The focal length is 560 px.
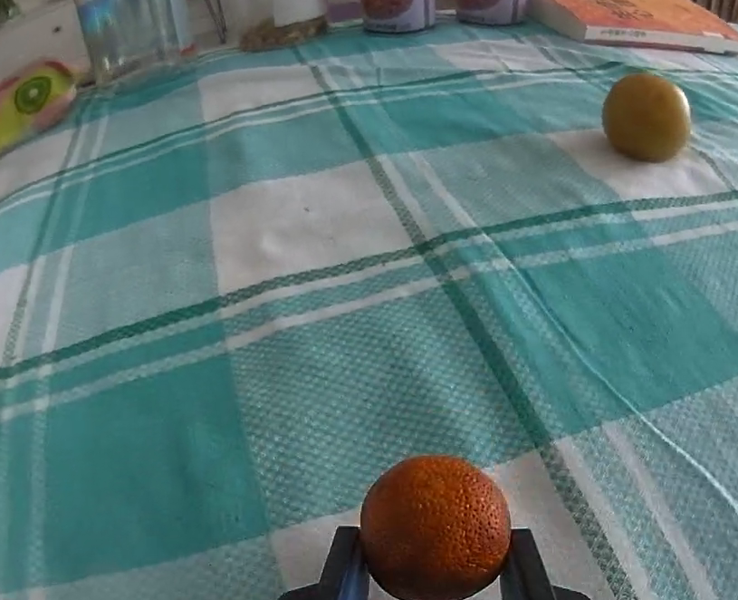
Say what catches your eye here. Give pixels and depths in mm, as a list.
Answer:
- book [637, 14]: 428 mm
- green fruit [646, 119]: 250 mm

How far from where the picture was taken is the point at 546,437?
15.1 centimetres

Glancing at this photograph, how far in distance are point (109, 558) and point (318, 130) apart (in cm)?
24.3

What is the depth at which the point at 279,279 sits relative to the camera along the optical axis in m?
0.213

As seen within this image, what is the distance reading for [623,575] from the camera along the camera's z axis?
11.8cm

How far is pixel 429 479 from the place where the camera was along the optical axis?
0.332 ft

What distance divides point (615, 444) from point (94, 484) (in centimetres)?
16.0

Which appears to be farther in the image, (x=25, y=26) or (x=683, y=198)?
(x=25, y=26)

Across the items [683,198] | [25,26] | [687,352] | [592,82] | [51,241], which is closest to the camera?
[687,352]

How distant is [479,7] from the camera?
1.467ft

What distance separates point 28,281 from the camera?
0.238 meters

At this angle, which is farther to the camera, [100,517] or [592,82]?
[592,82]

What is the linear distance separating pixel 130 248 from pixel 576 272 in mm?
193

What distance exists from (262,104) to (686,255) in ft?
0.866

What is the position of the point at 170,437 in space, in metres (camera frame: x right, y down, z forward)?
(-0.063, 0.041, 0.164)

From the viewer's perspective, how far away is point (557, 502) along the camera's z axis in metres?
0.136

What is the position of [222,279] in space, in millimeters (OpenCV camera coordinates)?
(-58, -9, 218)

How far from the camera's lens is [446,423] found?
15.9 centimetres
